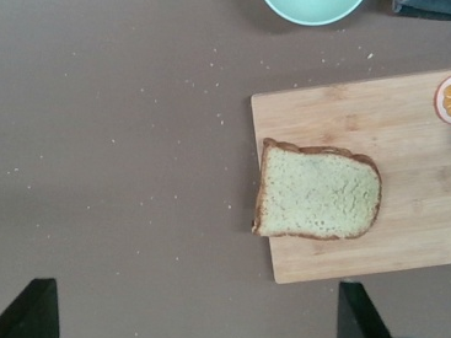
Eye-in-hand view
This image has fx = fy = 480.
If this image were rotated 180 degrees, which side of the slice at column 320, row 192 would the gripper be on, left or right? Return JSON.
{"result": "right"}
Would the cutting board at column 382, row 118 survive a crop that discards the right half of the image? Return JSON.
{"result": "no"}
